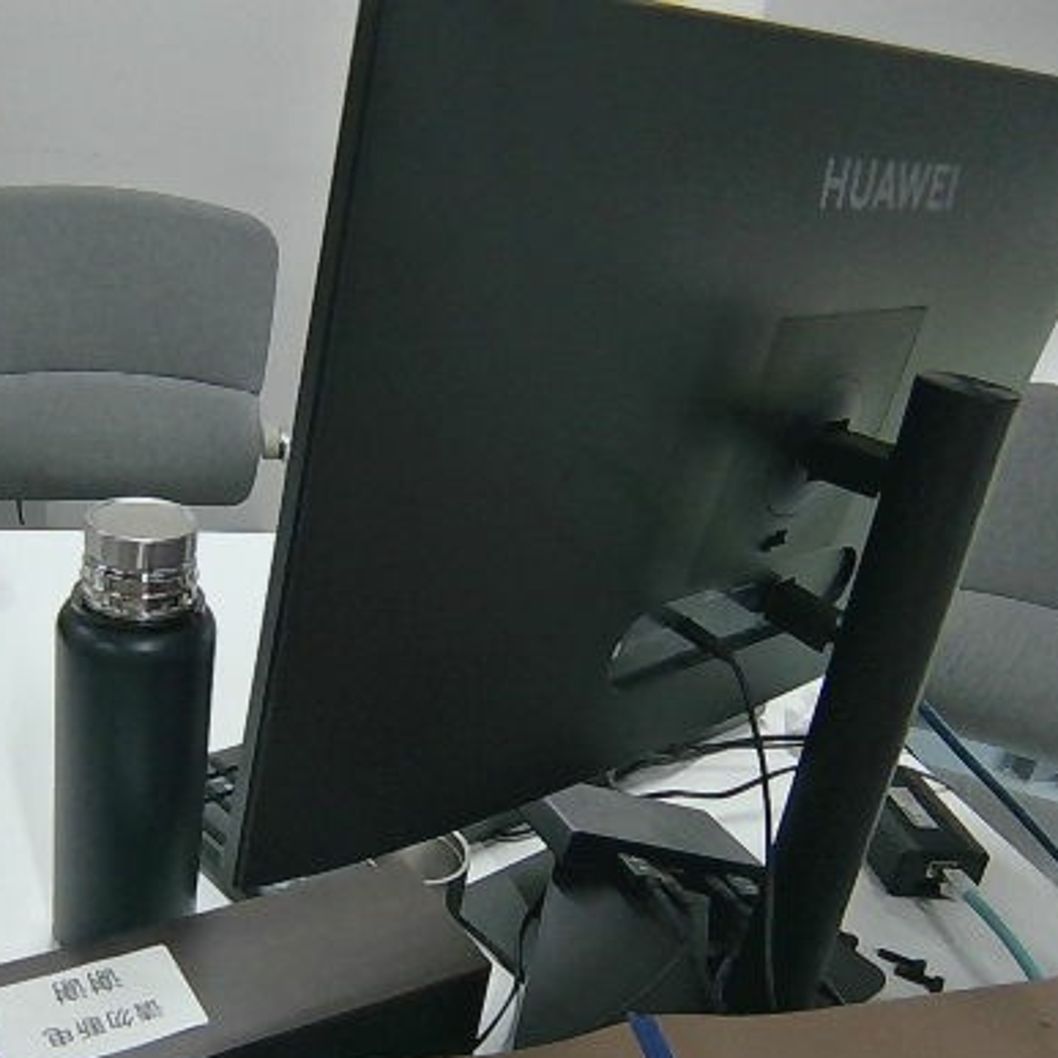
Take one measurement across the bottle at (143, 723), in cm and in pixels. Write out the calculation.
Physical size ≈ 6.5 cm
Opposite edges: (56, 719), (206, 726)
Apparent size = sqrt((206 - 56)^2 + (726 - 719)^2) = 150 px
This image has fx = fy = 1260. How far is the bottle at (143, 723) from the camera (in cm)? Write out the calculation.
Distance from the camera = focal length * physical size / apparent size = 1260 * 6.5 / 150 = 54.6 cm
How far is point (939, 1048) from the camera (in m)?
0.496
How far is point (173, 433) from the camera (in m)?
1.777
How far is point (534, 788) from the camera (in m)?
0.556
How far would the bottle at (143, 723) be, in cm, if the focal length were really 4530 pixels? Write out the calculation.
Distance from the camera = focal length * physical size / apparent size = 4530 * 6.5 / 150 = 196.3 cm
